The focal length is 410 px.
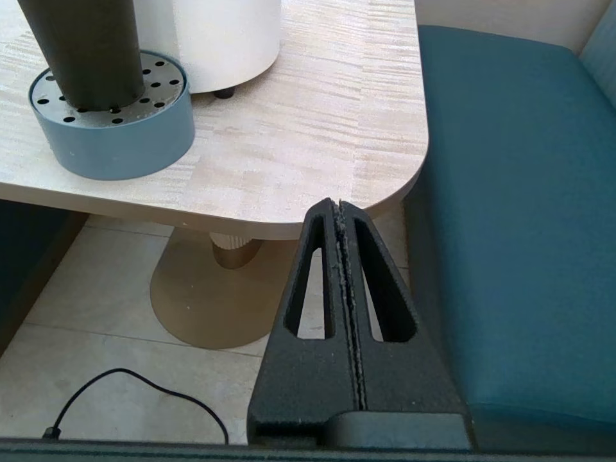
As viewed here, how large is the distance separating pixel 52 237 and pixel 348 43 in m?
0.911

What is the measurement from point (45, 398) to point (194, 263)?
0.460 meters

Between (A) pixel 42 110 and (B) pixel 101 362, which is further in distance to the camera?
(B) pixel 101 362

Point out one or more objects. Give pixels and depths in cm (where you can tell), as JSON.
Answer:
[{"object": "cable", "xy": [151, 384]}, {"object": "cup", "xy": [81, 51], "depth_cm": 27.3}]

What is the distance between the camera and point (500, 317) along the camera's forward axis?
2.037 ft

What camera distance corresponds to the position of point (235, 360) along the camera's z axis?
97.1 cm

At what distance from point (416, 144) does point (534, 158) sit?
2.084 feet

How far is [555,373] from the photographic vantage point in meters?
0.568

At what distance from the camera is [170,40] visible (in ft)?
1.161

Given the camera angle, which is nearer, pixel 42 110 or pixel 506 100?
pixel 42 110

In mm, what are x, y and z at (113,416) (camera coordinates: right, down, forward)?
(-420, 401, 876)

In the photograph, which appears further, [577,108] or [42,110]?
[577,108]

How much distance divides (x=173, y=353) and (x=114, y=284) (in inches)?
10.62

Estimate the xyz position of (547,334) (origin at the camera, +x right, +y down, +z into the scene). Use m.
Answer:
(0.346, 0.150, 0.604)

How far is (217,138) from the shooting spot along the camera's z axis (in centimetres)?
36.2

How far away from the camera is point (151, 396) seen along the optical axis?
0.908 meters

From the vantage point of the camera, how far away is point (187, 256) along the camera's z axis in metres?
1.154

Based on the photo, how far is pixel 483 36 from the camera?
48.26 inches
